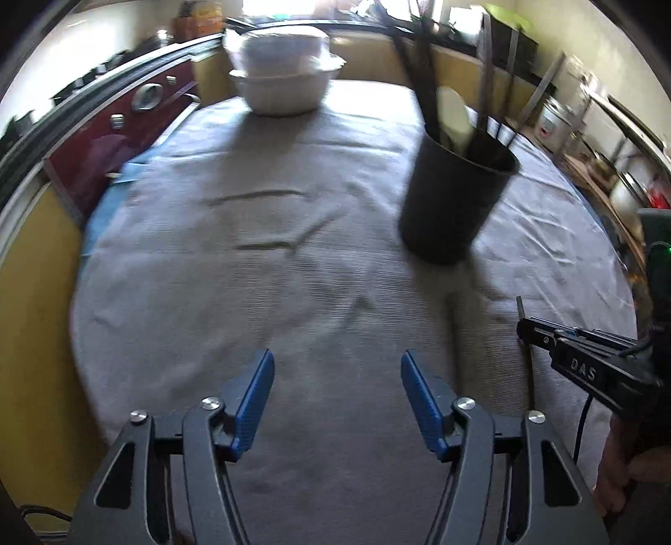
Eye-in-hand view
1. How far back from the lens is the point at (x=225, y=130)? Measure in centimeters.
Roughly 32.9 cm.
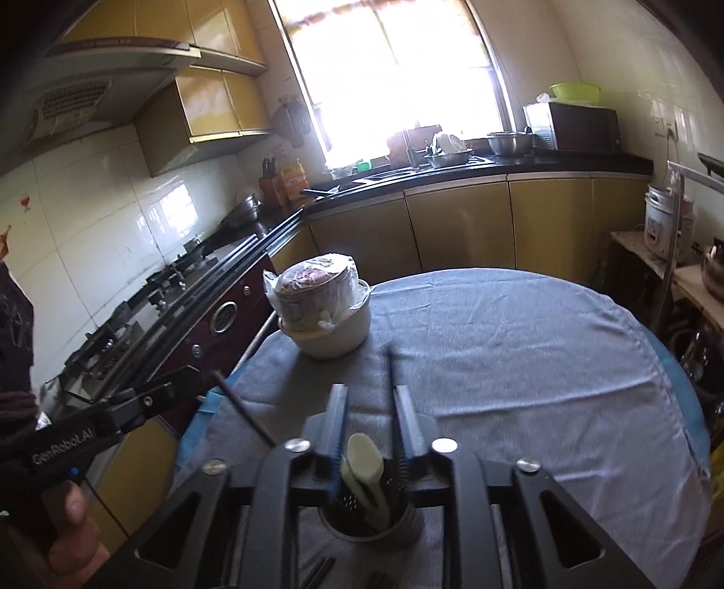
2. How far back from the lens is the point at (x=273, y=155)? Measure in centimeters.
Roughly 144.0 cm.
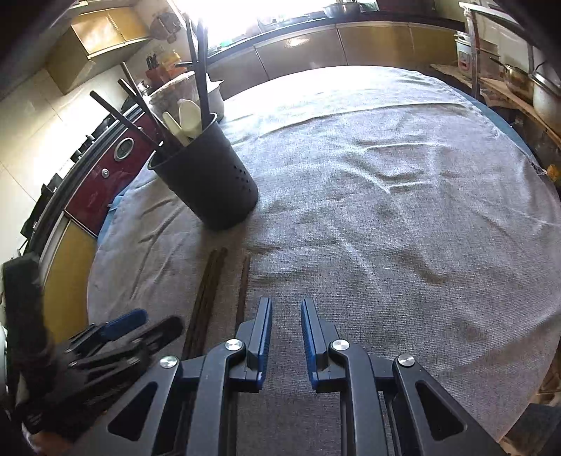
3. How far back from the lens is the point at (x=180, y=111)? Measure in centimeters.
Roughly 18.1 cm.
